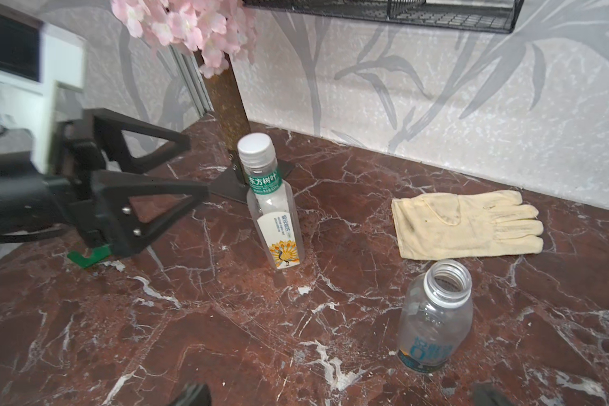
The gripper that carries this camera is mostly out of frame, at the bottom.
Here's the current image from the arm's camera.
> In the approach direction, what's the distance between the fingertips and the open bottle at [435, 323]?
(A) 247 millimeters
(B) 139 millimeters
B
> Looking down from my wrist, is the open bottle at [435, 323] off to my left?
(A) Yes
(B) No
B
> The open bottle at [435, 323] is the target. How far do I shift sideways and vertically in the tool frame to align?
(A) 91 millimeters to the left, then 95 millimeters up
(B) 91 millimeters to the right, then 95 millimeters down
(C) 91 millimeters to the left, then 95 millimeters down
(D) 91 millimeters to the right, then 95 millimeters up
B
